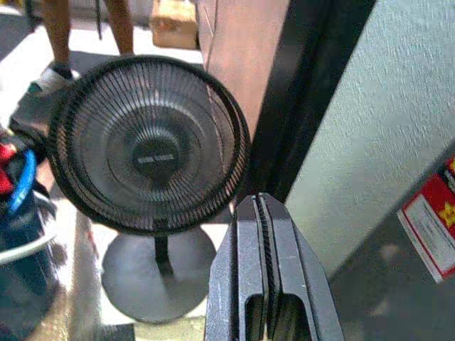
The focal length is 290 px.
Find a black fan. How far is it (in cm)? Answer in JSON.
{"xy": [146, 145], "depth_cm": 49.5}
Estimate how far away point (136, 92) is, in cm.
45.7
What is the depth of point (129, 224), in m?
0.51
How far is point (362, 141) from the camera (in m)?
0.39
